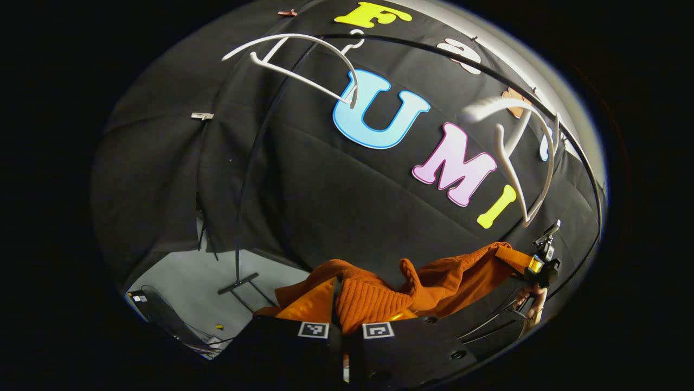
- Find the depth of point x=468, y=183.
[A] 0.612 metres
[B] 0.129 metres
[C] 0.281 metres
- A
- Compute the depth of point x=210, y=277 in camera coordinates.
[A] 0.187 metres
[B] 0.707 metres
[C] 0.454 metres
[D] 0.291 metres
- B
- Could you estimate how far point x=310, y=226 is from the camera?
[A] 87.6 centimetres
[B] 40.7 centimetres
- A
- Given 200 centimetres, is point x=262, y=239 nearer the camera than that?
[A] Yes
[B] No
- A
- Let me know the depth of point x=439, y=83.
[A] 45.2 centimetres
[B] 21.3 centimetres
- A
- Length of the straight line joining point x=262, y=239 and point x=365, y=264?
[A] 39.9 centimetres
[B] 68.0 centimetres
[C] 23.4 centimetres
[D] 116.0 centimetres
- B
